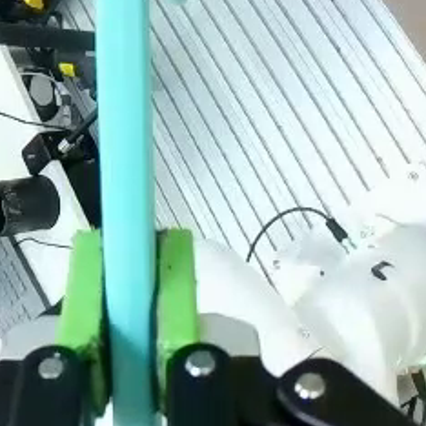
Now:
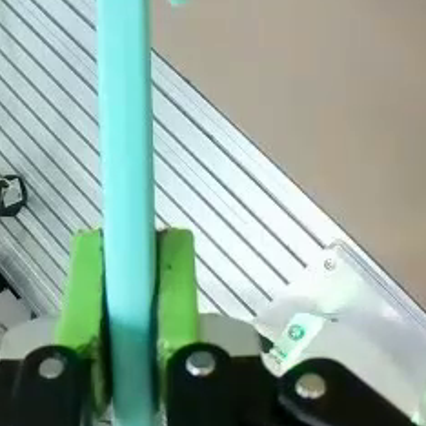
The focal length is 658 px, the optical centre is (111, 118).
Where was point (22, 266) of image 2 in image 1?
hidden
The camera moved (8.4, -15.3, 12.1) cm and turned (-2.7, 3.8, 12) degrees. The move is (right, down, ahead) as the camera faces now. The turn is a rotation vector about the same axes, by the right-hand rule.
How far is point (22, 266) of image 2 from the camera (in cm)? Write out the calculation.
In image 1: hidden, so can't triangulate
Depth ≈ 89.1 cm
